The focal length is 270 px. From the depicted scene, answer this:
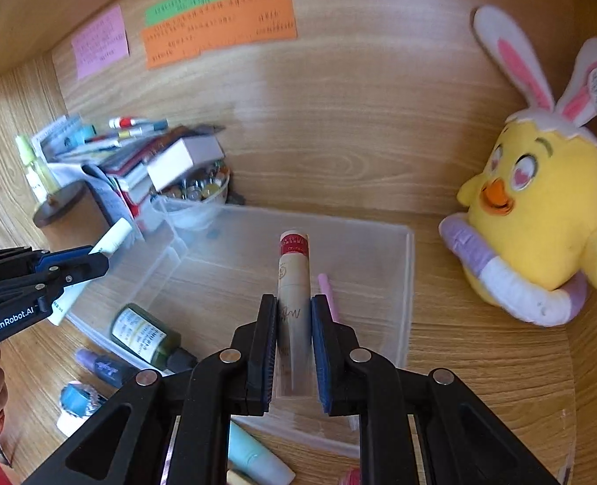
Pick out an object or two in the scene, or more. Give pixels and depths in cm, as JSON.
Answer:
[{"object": "red cap", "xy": [294, 244], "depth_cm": 14.0}]

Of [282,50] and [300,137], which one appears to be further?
[300,137]

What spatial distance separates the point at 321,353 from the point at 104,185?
324 mm

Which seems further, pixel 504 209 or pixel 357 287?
pixel 357 287

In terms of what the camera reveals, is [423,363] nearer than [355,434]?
No

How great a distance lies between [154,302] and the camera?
10.03 inches

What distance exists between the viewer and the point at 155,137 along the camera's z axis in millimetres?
291

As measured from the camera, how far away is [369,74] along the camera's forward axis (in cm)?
22.7

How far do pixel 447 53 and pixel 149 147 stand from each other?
1.170 feet

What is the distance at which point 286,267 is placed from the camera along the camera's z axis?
13.1cm

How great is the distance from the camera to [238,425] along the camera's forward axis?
0.527 ft

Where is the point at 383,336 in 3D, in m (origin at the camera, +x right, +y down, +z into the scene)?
(0.071, 0.078, 0.209)

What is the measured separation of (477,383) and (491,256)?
104 millimetres

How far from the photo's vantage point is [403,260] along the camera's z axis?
0.184 metres

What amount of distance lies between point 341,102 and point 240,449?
1.049 ft

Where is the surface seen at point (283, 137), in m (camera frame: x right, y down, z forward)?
(-0.017, -0.123, 0.302)

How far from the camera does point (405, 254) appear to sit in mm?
180

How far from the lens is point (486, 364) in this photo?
17.1 centimetres
